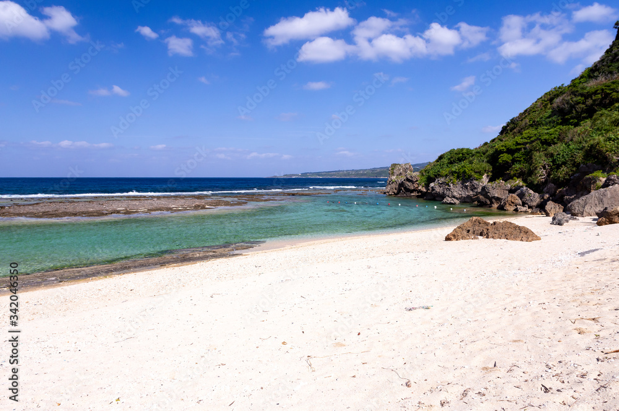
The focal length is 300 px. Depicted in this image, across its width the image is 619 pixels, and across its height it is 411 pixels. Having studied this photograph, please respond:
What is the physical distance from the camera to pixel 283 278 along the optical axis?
9.51m

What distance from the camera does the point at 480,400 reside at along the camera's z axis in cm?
321

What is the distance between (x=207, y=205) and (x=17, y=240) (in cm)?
2249

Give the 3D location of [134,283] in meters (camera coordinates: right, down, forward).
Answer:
(-5.98, 2.65, 10.34)

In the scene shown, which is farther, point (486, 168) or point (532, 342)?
point (486, 168)

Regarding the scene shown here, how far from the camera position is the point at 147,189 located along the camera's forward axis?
3127 inches

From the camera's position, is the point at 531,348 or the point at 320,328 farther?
the point at 320,328

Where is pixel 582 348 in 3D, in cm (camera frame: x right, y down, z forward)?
(338, 176, 375)

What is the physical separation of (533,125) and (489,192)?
578 inches

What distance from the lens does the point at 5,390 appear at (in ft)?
14.7

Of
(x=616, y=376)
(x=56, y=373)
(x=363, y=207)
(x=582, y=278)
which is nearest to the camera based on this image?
(x=616, y=376)

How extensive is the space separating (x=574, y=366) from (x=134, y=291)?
34.3 ft

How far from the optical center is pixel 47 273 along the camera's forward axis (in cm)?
1177

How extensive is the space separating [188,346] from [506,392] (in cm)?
482

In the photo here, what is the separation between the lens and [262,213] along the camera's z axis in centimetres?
3198

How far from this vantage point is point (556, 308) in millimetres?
5035

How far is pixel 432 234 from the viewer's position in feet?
57.6

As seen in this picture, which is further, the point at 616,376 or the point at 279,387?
the point at 279,387

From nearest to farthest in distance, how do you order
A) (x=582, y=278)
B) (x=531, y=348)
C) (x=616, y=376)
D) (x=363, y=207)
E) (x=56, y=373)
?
(x=616, y=376), (x=531, y=348), (x=56, y=373), (x=582, y=278), (x=363, y=207)

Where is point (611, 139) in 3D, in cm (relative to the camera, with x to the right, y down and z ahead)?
(2288, -499, 2295)

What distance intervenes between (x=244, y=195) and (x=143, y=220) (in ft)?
111

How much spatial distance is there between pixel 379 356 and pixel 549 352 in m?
2.15

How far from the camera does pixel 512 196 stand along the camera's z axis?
103 ft
